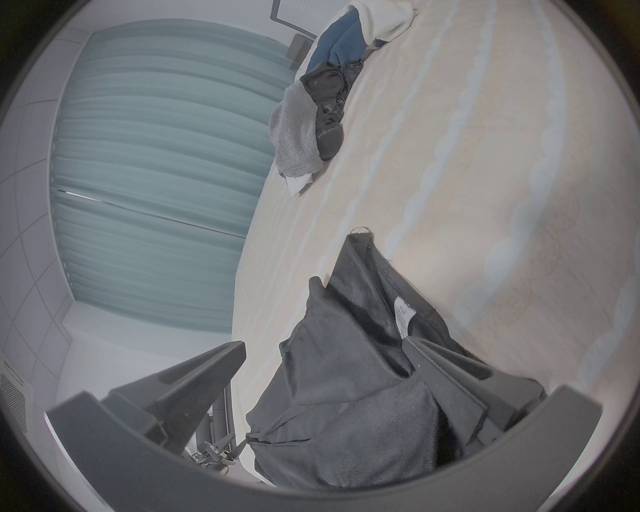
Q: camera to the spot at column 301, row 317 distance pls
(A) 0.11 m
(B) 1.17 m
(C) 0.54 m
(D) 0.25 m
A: D
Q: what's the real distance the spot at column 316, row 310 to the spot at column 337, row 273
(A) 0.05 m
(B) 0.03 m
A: A
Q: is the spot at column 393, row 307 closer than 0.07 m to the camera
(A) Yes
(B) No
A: B
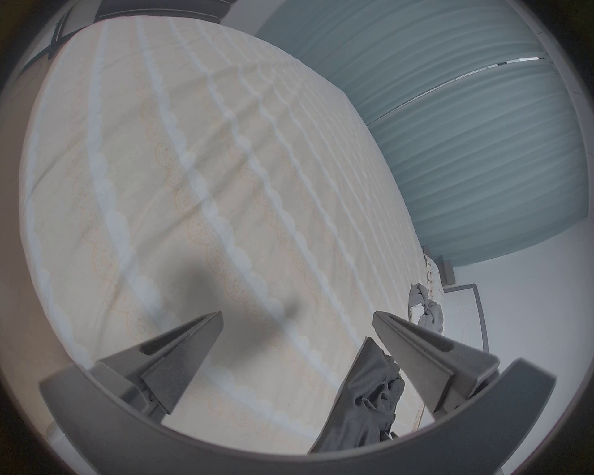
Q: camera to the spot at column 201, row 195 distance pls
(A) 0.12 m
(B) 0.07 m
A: A
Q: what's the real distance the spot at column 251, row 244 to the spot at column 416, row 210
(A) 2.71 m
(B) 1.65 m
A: B
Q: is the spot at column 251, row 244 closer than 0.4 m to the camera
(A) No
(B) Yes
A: B
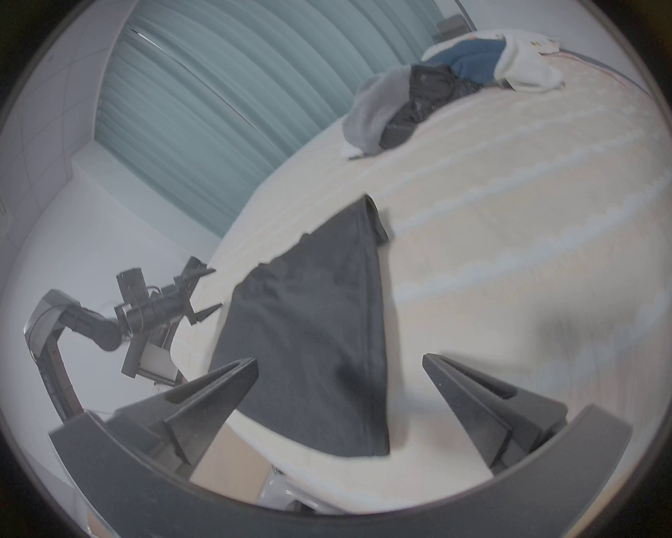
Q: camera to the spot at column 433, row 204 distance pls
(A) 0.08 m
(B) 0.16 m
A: B
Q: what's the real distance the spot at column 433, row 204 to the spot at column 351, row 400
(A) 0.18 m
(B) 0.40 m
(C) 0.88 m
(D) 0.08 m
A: A
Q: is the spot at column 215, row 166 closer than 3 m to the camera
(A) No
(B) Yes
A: B
